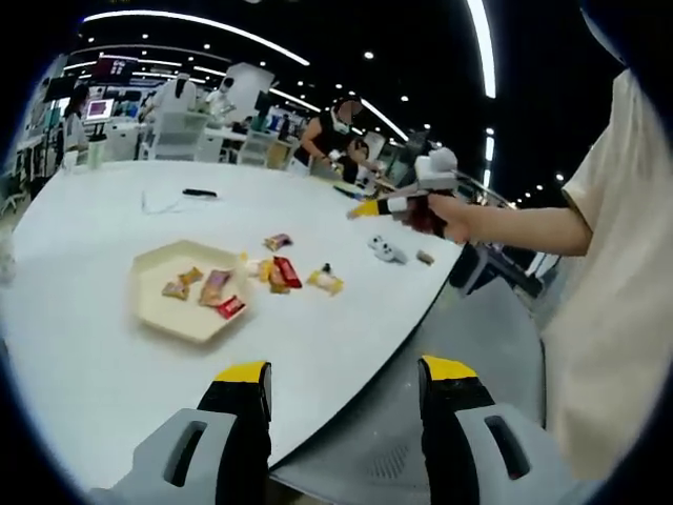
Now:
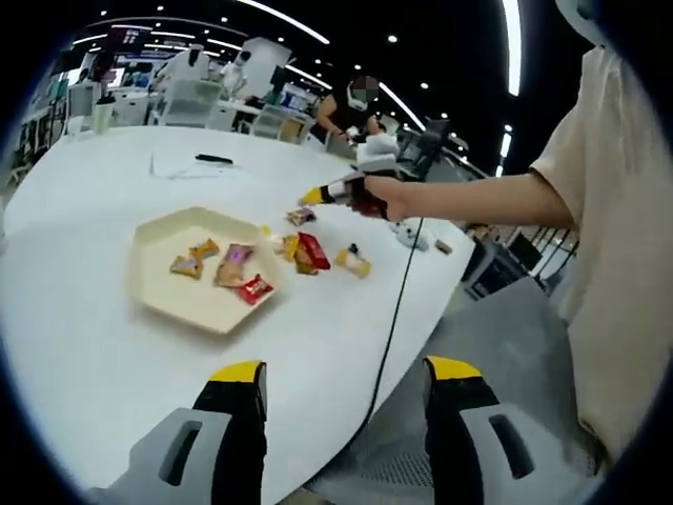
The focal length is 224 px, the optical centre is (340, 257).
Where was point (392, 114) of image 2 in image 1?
[377, 129]
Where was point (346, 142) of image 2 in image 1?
[329, 165]
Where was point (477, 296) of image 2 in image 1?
hidden
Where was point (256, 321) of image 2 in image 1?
[231, 333]
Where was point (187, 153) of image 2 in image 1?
[175, 188]
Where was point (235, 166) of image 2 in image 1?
[218, 199]
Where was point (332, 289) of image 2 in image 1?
[304, 305]
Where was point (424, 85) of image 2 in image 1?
[404, 98]
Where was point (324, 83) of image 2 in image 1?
[308, 104]
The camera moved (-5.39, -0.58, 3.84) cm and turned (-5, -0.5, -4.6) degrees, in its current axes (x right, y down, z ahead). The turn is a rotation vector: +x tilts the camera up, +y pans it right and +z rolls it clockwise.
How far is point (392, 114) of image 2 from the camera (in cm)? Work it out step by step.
In image 1: (377, 129)
Lens distortion: too large to triangulate
Depth by eye ≈ 452.8 cm
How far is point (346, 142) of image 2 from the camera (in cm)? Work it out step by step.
In image 1: (329, 165)
Lens distortion: too large to triangulate
Depth by eye ≈ 154.9 cm
